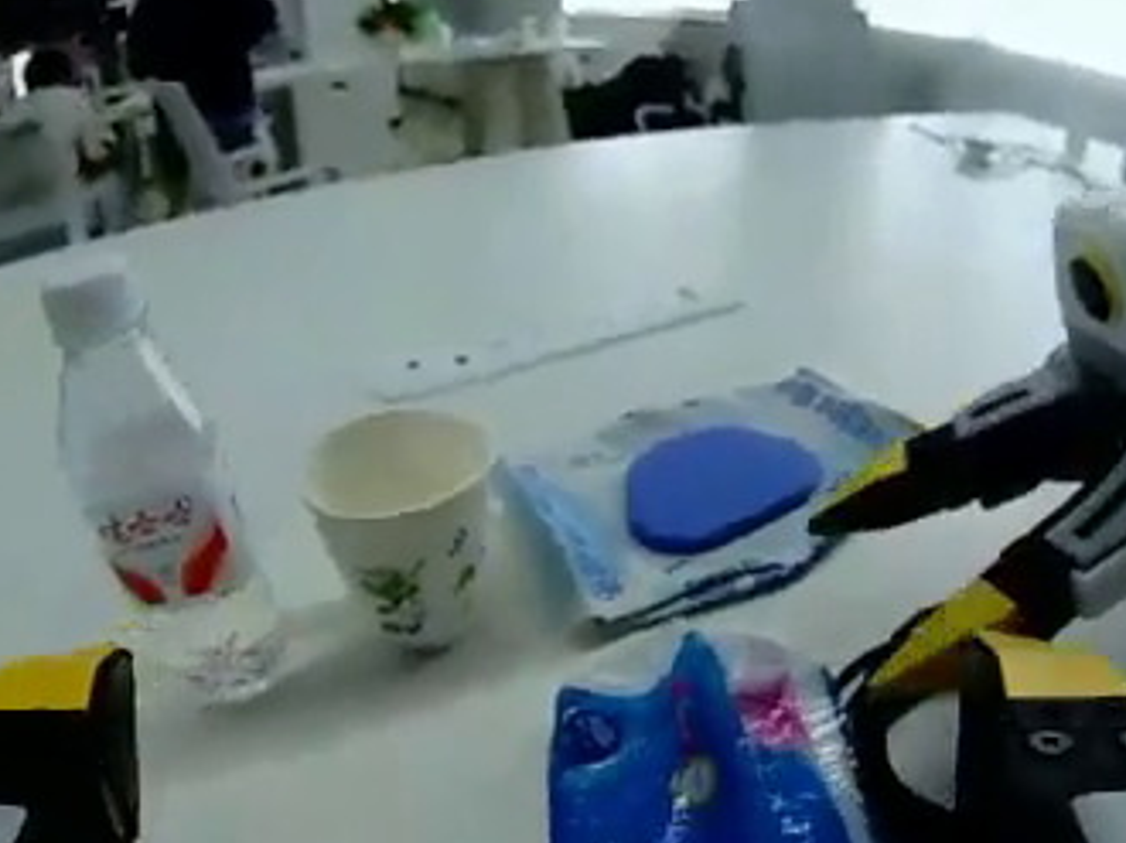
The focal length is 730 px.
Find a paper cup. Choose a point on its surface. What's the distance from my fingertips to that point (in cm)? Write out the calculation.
Where the fingertips would meet: at (510, 626), depth ~ 12.4 cm
Paper cup: at (411, 547), depth ~ 24.2 cm
Forward = object depth - fingertip depth = 24.2 - 12.4 = 11.8 cm
Right of the fingertips ~ -3.7 cm
Down from the fingertips ~ 1.9 cm
Straight-line distance = sqrt(forward**2 + right**2 + down**2) = sqrt(11.8**2 + (-3.7)**2 + 1.9**2) = 12.5 cm
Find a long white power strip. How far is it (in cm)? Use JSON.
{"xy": [540, 343], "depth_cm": 51.3}
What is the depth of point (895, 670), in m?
0.18
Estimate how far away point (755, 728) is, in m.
0.22
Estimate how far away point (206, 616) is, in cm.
22.4
